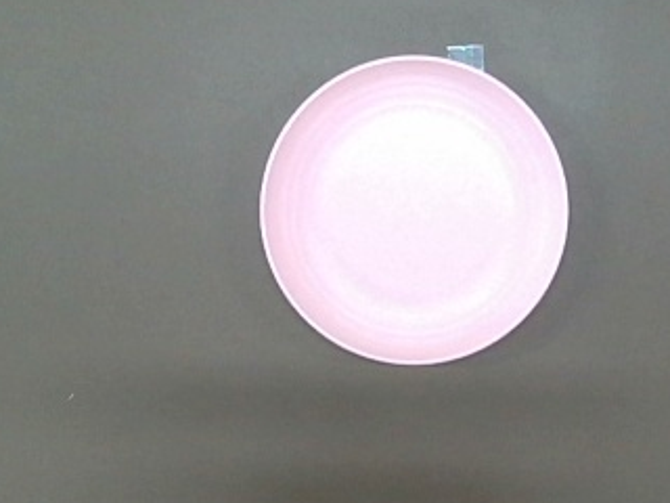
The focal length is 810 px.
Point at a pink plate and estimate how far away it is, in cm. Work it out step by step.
Pixel: (413, 189)
Edges: (413, 57), (413, 363)
Apparent size = 363 - 57 = 306 px
Real size ≈ 19.9 cm
Distance = focal length · real size / apparent size = 810 · 19.9 / 306 = 52.7 cm
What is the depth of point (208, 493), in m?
0.566
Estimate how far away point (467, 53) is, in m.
0.537
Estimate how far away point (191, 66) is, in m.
0.539
